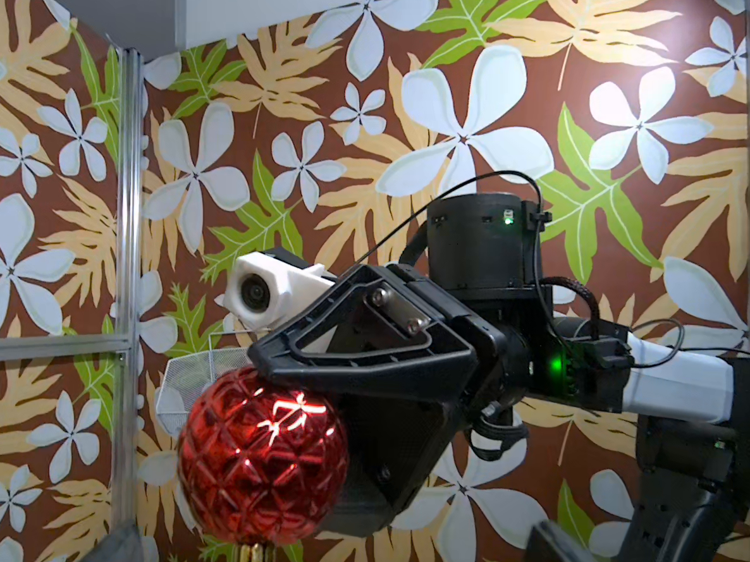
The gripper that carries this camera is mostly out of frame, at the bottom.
the glossy faceted red bauble alignment move from the gripper axis ... Left by 0.02 metres; up by 0.00 metres.
end effector to the glossy faceted red bauble axial ... 0.03 metres.
